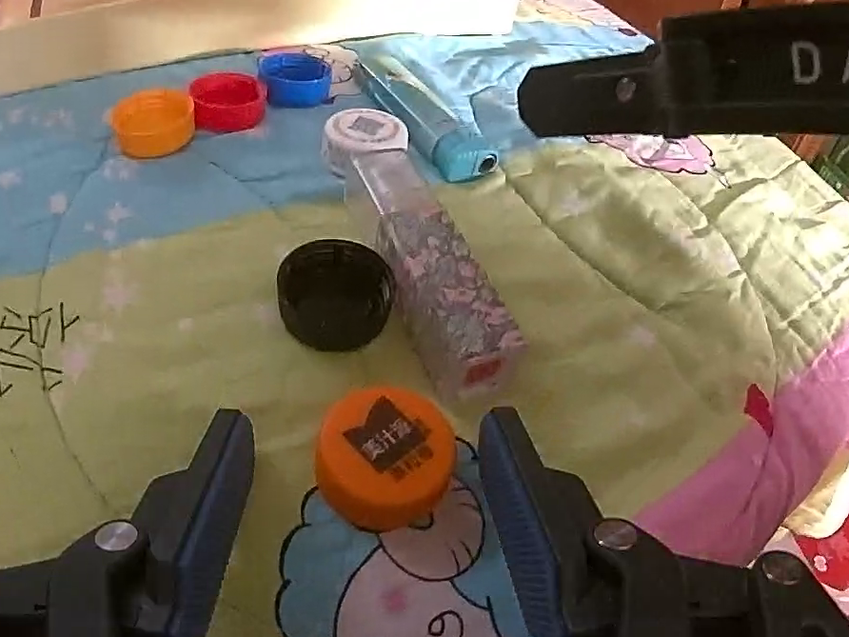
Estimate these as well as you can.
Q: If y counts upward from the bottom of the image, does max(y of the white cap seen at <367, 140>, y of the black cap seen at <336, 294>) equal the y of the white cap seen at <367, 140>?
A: yes
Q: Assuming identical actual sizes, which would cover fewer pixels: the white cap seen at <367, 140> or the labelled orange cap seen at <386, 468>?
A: the white cap
